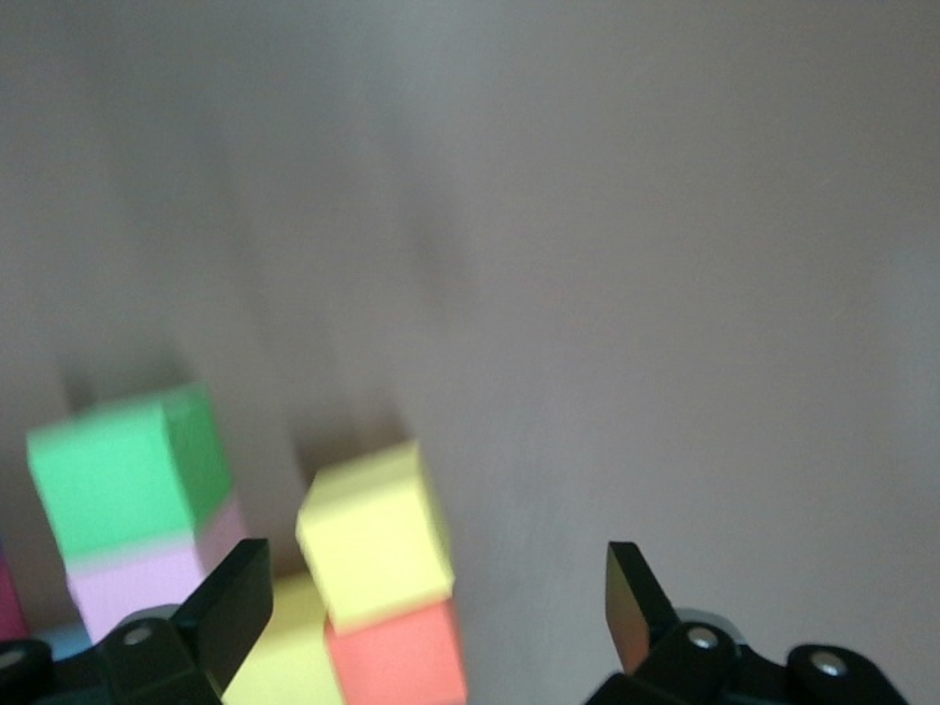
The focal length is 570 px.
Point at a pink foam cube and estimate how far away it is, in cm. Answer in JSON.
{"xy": [403, 660], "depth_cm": 28.4}
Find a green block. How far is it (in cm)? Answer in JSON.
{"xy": [132, 470], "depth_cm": 25.9}
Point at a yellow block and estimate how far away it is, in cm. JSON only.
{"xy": [288, 667], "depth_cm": 28.0}
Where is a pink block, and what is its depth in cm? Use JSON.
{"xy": [122, 583], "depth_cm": 26.5}
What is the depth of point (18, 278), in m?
0.30
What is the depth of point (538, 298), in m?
0.33
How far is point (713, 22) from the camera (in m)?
0.32
